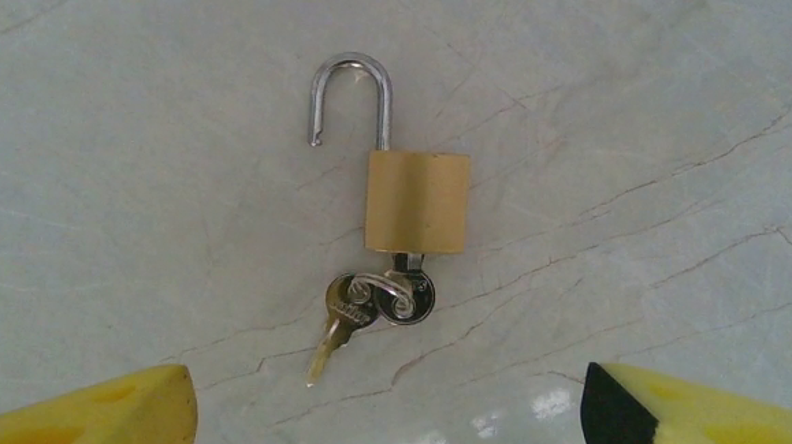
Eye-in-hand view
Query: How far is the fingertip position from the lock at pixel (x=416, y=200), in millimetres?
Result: 49 millimetres
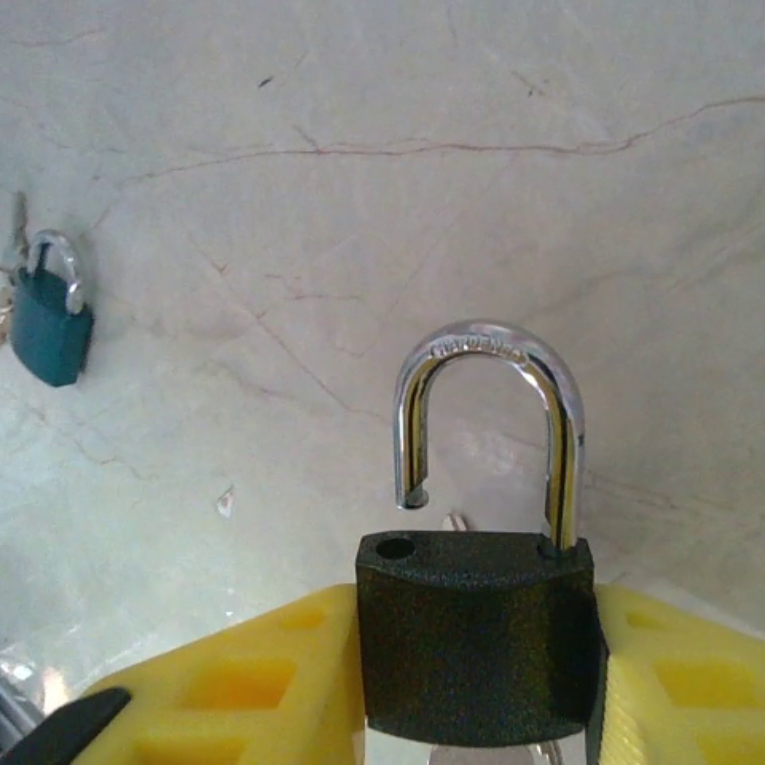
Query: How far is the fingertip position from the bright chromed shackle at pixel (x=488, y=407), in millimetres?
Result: 37 millimetres
